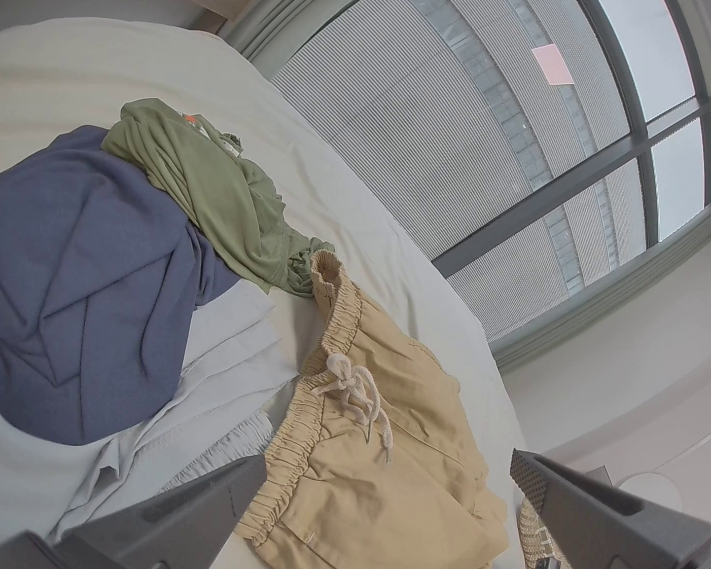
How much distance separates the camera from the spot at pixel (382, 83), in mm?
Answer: 1137 millimetres.
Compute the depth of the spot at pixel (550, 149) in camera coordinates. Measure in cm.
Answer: 122.0 centimetres.
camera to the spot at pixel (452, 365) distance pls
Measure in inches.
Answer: 23.9 inches.
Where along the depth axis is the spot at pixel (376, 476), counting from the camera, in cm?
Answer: 15.5 centimetres.
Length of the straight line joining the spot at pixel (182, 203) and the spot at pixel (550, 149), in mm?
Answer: 1783 millimetres.
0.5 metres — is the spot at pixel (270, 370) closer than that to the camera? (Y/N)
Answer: Y.
